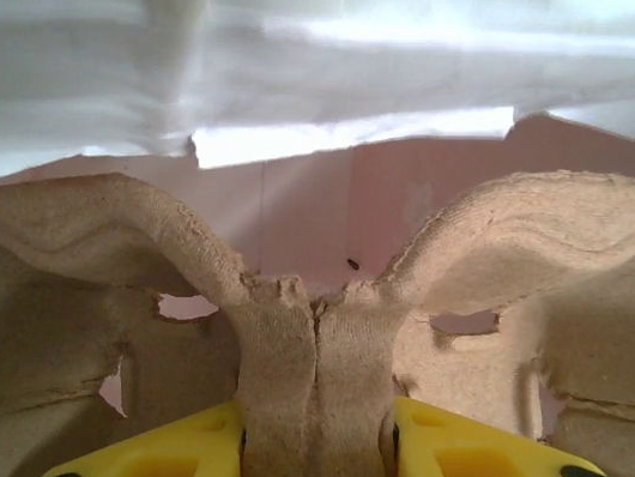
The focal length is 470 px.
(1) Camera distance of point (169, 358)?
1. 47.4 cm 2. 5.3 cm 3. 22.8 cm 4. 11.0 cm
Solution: 4
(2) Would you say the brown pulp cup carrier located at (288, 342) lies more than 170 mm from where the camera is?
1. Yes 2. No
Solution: 2
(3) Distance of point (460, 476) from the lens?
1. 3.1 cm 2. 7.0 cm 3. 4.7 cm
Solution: 2
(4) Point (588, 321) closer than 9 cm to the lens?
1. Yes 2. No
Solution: 2
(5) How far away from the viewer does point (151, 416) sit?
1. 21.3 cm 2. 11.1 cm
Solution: 2
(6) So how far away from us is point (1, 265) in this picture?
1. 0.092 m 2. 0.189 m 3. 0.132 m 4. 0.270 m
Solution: 1
